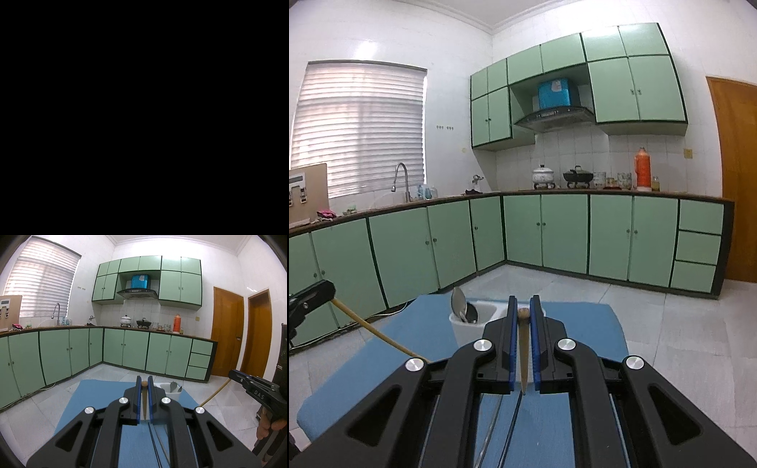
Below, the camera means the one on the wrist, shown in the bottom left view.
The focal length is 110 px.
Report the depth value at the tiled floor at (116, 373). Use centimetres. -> ~191.3 centimetres
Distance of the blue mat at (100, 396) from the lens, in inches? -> ~17.5 inches
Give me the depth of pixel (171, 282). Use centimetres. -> ~167.9 centimetres
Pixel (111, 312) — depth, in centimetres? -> ~260.1 centimetres
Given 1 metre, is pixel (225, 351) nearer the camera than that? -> nope
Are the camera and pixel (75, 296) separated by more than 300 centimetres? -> nope
